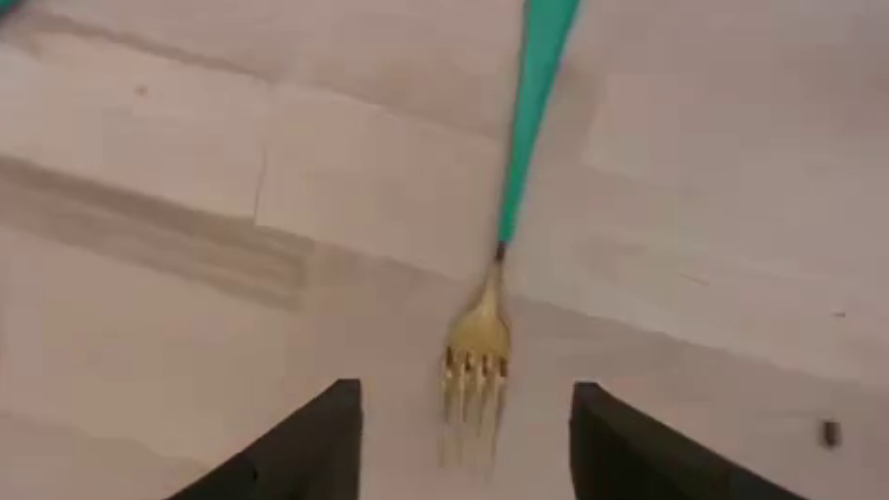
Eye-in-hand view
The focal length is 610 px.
Your fingertips get to the fork at (x=505, y=237) if you move the hand 2.2 cm to the right, 0.2 cm up and 10.5 cm forward.
